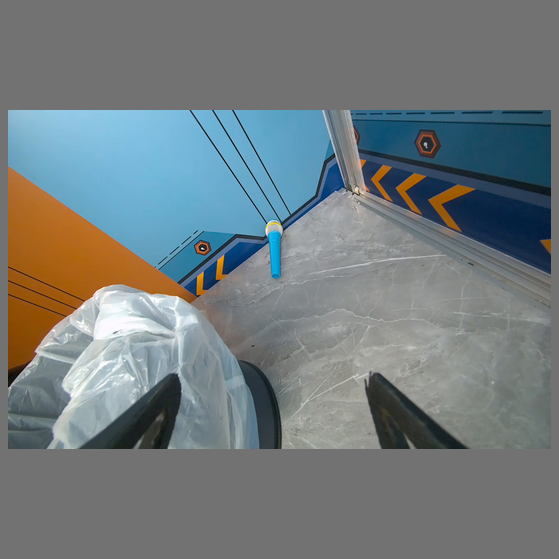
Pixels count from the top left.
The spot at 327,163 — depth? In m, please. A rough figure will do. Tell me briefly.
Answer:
It's about 0.53 metres away.
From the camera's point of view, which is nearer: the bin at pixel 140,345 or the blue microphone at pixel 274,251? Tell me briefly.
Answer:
The bin, it seems.
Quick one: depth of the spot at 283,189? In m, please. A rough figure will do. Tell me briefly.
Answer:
I'd estimate 0.53 metres.
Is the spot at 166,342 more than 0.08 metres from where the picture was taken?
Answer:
Yes.
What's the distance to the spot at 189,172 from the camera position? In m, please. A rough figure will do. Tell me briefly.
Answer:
Roughly 0.44 metres from the viewpoint.
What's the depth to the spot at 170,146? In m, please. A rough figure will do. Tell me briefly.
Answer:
Approximately 0.40 metres.
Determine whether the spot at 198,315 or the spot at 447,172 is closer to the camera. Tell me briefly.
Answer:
The spot at 198,315 is closer to the camera.
